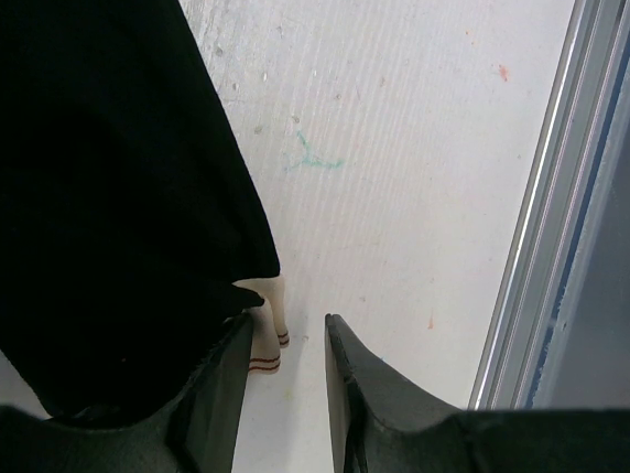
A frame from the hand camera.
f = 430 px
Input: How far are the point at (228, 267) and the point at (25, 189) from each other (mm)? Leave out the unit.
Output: 61
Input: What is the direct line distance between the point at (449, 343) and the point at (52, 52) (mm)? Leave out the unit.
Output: 215
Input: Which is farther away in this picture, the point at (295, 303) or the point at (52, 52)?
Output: point at (295, 303)
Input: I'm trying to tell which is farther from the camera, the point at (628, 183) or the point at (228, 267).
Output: point at (628, 183)
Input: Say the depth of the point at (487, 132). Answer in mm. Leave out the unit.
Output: 220
